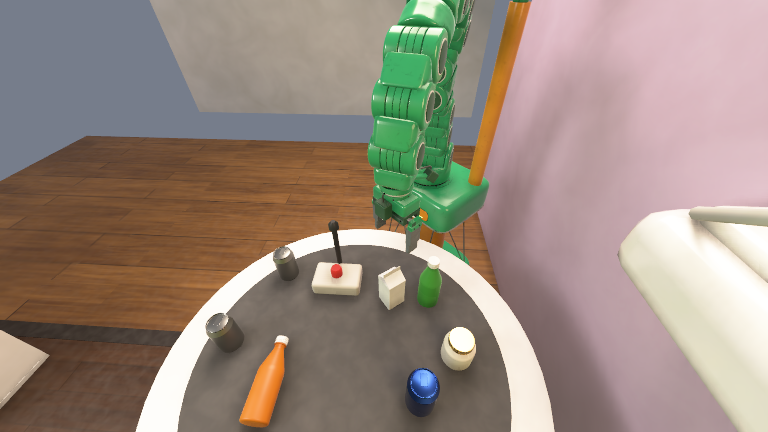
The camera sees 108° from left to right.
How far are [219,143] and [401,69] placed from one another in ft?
11.061

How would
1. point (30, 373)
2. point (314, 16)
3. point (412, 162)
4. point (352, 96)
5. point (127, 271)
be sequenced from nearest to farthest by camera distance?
point (412, 162) → point (30, 373) → point (127, 271) → point (314, 16) → point (352, 96)

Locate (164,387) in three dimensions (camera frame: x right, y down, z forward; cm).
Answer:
(-51.4, 40.1, 65.3)

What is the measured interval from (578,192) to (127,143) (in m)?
4.281

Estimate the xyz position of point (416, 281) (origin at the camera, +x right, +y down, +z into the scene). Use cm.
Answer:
(10.0, 20.2, 86.1)

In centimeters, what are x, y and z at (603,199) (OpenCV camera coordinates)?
(67.2, -5.1, 85.5)

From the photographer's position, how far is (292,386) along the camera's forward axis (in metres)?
0.648

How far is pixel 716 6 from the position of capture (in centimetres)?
56.3

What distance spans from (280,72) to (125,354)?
319.6 centimetres

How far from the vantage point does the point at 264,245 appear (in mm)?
1998

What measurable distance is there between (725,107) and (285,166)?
2799 millimetres

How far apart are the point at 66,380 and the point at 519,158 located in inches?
98.39

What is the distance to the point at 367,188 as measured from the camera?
8.212ft

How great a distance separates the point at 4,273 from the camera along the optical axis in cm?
182.8

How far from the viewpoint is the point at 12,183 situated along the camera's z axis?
2597mm

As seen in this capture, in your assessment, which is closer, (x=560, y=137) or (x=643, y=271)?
(x=643, y=271)

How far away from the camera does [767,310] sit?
33.8 cm

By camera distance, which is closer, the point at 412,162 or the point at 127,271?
the point at 412,162

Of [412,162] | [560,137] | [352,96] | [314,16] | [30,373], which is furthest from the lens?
[352,96]

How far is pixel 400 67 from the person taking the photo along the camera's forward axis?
0.434m

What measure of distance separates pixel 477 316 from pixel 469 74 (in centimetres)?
330.2

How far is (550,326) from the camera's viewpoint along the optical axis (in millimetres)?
1118

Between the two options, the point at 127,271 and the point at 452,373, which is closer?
the point at 452,373
